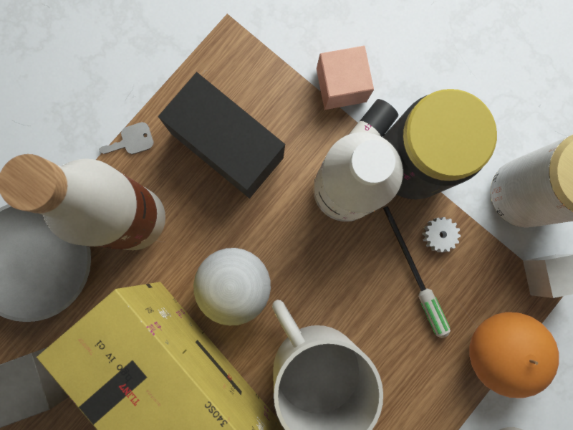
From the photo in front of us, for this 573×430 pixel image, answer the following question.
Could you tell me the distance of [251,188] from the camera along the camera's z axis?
0.483 metres

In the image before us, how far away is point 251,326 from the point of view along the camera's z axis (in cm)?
52.1

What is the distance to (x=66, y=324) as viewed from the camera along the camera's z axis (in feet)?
1.694

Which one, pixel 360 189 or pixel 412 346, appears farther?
pixel 412 346

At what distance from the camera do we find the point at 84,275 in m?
0.497

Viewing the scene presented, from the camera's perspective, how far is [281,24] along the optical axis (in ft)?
1.802

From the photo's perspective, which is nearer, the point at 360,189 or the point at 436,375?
the point at 360,189

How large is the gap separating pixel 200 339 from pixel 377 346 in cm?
16.4

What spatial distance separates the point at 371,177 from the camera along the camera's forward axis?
38.9 centimetres

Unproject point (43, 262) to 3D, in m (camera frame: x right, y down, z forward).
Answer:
(-0.222, 0.044, 0.517)

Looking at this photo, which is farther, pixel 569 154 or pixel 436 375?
pixel 436 375

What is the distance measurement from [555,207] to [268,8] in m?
0.319

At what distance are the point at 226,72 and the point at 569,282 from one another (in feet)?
1.196

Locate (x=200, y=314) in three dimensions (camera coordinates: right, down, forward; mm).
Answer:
(-80, 92, 521)

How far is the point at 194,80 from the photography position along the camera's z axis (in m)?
0.474

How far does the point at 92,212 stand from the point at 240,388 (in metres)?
0.203

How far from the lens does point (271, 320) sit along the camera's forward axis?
52.2 cm
